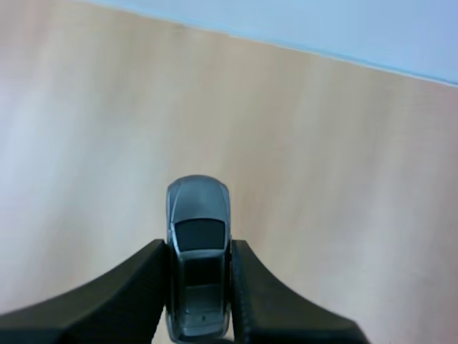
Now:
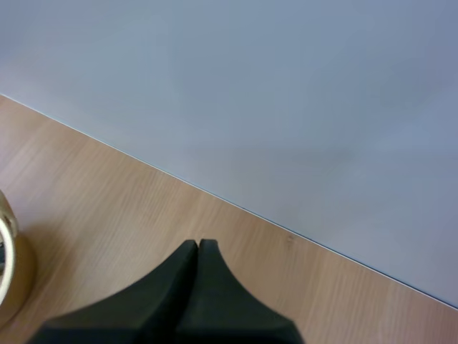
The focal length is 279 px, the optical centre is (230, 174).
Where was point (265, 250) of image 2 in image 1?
[147, 53]
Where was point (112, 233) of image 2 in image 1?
out of view
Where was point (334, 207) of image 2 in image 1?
out of view
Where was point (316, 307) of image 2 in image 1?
[218, 108]
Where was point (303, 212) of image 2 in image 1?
out of view
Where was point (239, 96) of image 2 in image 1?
out of view
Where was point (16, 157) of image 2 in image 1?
out of view
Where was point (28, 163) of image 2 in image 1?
out of view
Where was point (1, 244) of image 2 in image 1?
out of view
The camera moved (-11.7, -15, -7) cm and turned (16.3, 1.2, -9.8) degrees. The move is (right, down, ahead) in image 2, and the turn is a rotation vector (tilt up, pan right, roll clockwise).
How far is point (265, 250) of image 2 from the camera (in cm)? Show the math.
In image 1: (147, 53)
Lens distortion: small
Corrected for the turn = (147, 53) rotated by (-16.3, -1.2, 9.8) degrees = (161, 127)
Parallax in y = 127 − 250 = -123 px
Pixels from centre = 127 − 174 = -47 px
Depth = (focal length × move down − pixels from centre × move ahead) ÷ parallax = (279 × (-15) − (-47) × (-7)) ÷ (-123) = (-4185 − 329) ÷ (-123) = -4514 ÷ (-123) = 36.7 cm
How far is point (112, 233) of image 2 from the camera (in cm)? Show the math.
In image 1: out of view, so can't triangulate
Depth ≈ 37.8 cm
